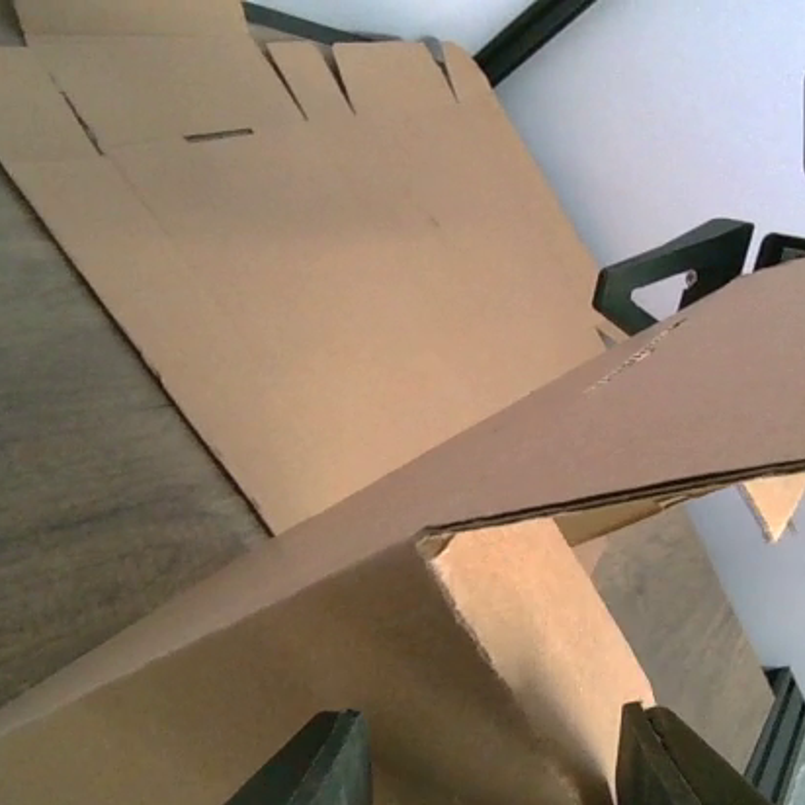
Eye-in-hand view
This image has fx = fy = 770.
Is the box at [434, 606] less than 3 cm from where the fingers end? Write 1 for yes and 0 for no.
Answer:
1
